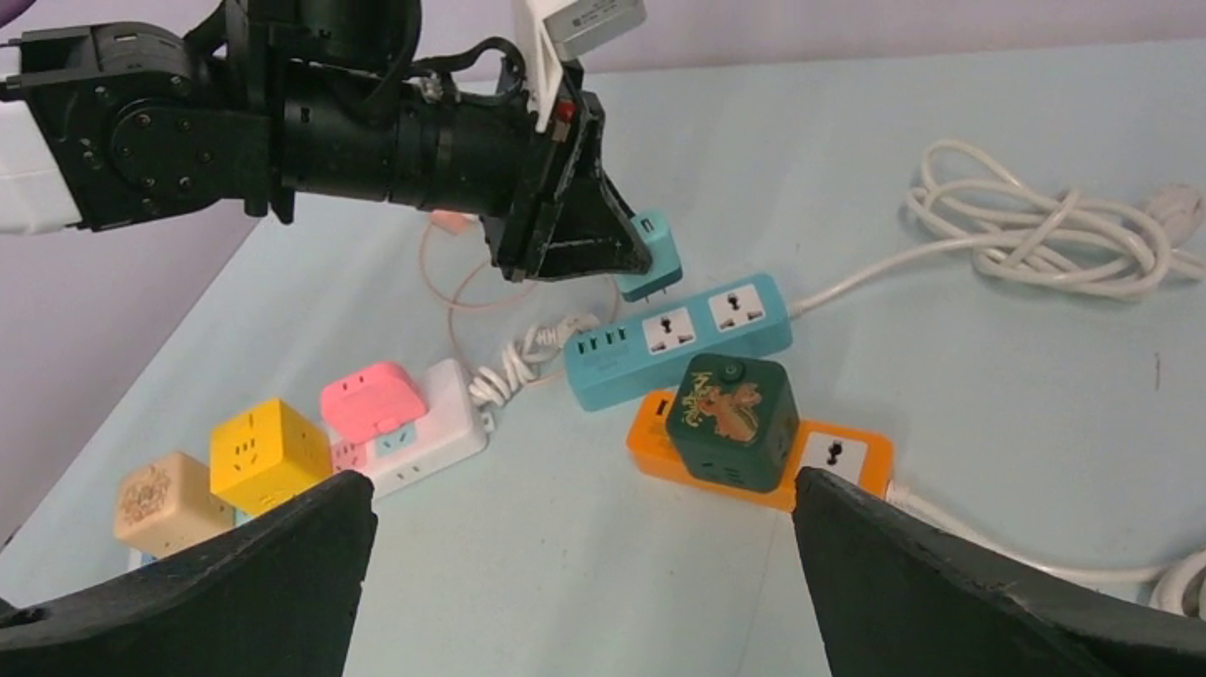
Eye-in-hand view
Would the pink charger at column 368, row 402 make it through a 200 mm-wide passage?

Yes

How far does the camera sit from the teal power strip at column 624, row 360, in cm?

50.8 cm

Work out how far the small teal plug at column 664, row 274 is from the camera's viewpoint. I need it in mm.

443 mm

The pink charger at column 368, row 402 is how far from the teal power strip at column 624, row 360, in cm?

18.3 cm

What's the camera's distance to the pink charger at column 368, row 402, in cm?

51.0 cm

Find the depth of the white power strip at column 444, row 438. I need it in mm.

521 mm

